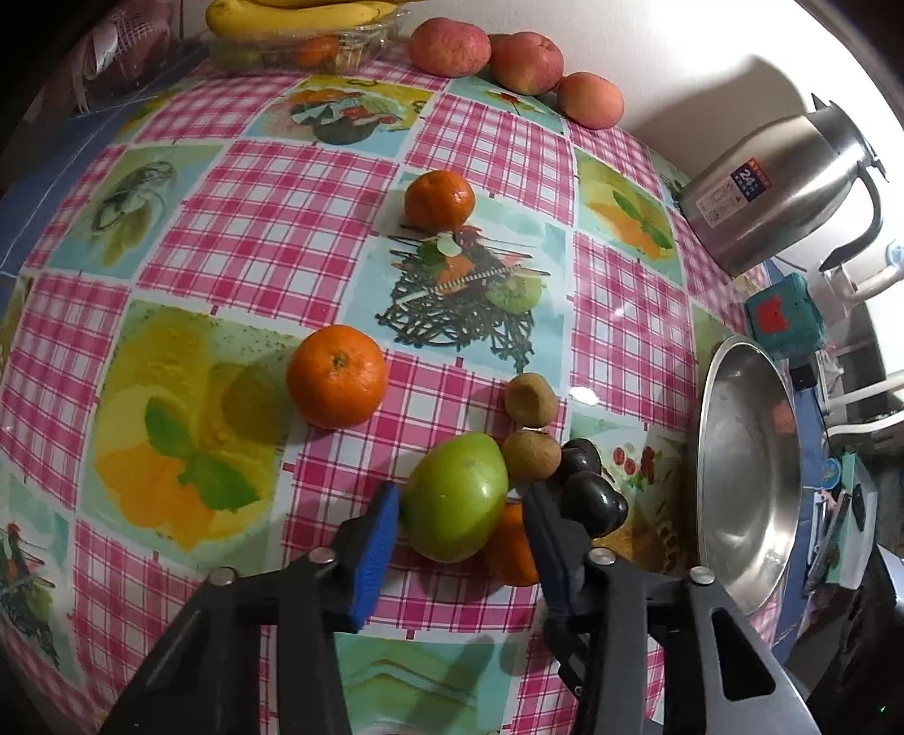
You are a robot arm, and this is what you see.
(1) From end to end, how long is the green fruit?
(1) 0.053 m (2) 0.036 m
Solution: 1
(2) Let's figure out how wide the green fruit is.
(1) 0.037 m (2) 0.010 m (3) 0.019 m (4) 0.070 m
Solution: 1
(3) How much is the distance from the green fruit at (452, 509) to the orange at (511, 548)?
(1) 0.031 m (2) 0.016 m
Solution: 1
